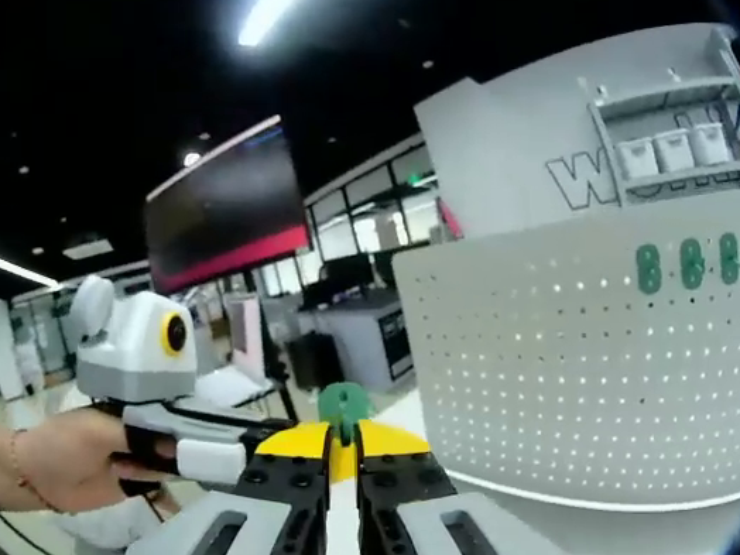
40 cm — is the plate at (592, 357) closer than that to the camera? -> Yes.
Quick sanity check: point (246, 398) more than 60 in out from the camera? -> No.
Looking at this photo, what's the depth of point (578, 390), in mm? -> 253
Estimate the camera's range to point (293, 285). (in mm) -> 5657
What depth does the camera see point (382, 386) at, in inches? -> 101.7
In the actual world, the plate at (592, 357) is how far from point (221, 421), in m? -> 0.336
